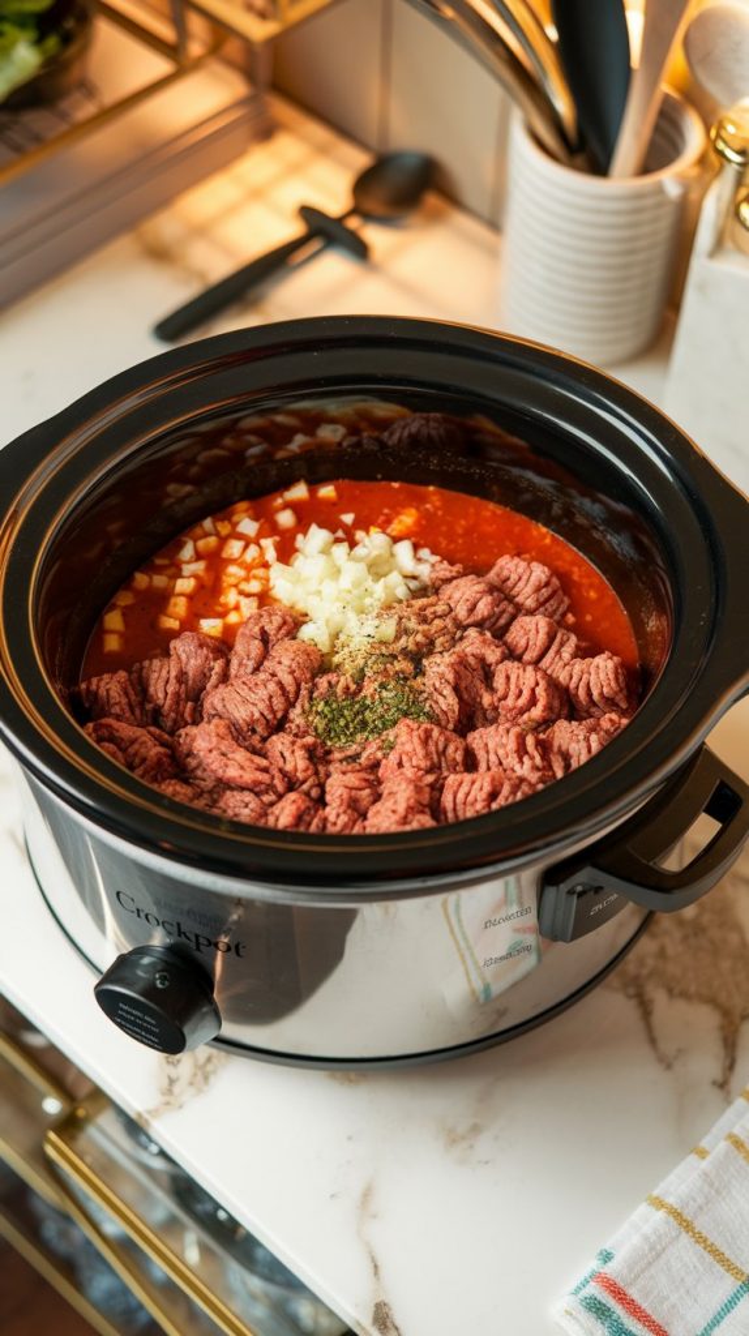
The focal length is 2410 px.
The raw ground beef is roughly 25.7 centimeters across.
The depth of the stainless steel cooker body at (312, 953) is 108.3 centimeters.
